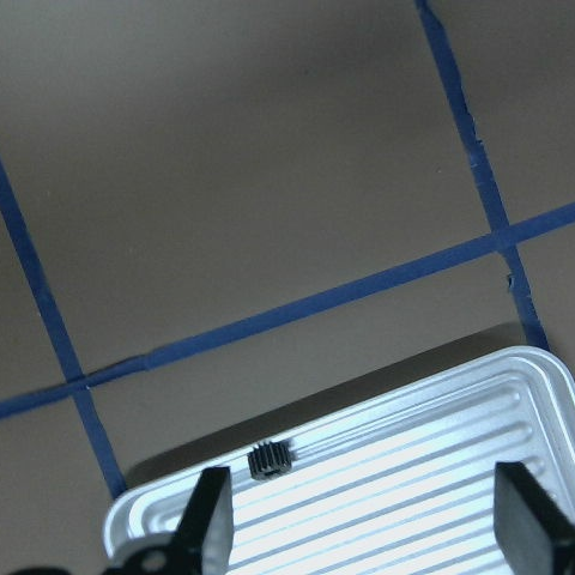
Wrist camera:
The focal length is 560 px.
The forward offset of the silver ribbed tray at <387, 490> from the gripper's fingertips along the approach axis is 5.2in.
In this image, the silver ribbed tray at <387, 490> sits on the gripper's right.
